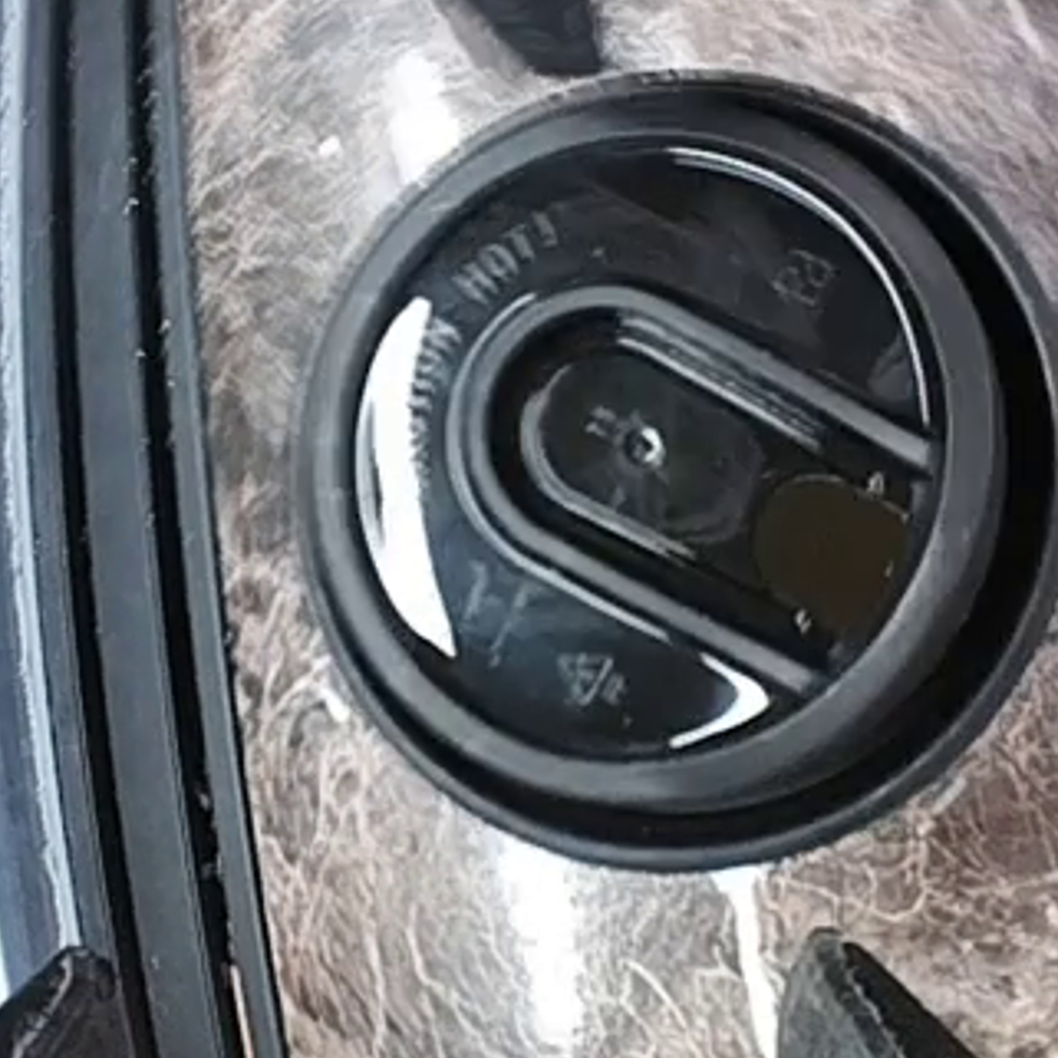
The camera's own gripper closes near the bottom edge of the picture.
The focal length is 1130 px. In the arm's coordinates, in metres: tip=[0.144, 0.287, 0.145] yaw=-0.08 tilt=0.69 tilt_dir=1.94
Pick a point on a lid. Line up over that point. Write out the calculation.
Lid: at (664, 453)
Going straight down, the gripper lands at: (685, 794)
Offset right in the image: about 0.017 m
Offset up in the image: about 0.052 m
Image right, in the arm's axes = (cos(yaw), sin(yaw)) = (cos(-0.08), sin(-0.08)) = (0.997, -0.080)
Image up, in the arm's axes = (-sin(yaw), cos(yaw)) = (0.080, 0.997)
Move = offset right * image right + offset up * image up = 0.017 * (0.997, -0.080) + 0.052 * (0.080, 0.997) = (0.021, 0.050) m
Goal = tip + move = (0.144, 0.287) + (0.021, 0.050) = (0.165, 0.337) m
Distance to move = sqrt(0.021^2 + 0.050^2) = 0.054 m
Lined up before moving (within 0.02 m)? 0.054 >= 0.02, so no
